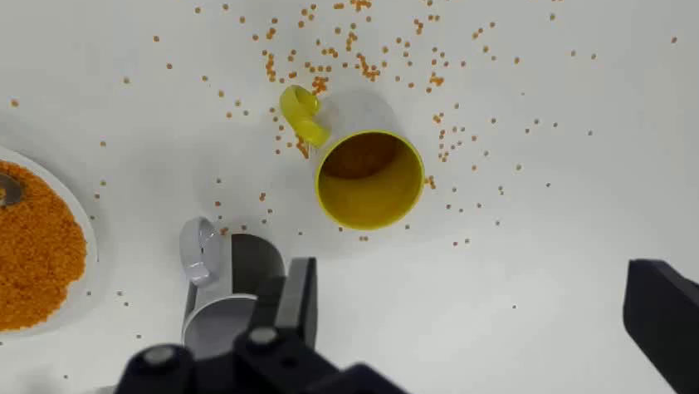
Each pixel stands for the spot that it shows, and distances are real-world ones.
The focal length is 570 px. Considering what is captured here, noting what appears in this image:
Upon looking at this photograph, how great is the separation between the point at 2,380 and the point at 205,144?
1.034ft

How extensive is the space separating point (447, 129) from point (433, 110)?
2.4 cm

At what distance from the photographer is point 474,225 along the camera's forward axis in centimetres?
56.4

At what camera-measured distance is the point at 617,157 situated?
55.7 centimetres

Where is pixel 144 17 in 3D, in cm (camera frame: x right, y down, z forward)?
(-15.3, -13.4, 42.9)

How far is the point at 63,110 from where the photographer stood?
1.475ft

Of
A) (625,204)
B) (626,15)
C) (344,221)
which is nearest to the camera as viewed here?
(344,221)

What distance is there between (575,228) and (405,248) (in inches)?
7.16

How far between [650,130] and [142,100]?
1.531 feet

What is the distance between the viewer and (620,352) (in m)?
0.680

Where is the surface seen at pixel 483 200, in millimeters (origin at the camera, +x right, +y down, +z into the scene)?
(131, 4, 552)

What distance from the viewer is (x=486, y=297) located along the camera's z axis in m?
0.607

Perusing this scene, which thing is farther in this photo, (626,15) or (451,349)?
(451,349)

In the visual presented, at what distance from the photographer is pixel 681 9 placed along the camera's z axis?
501 mm

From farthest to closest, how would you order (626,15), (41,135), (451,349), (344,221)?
(451,349) > (626,15) > (41,135) > (344,221)

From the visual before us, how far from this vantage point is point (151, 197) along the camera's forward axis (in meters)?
0.493

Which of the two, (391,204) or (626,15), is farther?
(626,15)

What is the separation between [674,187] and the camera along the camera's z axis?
1.921 feet

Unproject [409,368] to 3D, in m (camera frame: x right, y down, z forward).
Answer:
(0.068, 0.193, 0.633)

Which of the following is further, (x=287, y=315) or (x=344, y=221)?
(x=344, y=221)

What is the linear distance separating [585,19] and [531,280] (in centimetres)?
26.9

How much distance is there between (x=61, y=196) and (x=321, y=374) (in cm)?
43.2

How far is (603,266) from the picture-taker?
0.616 meters
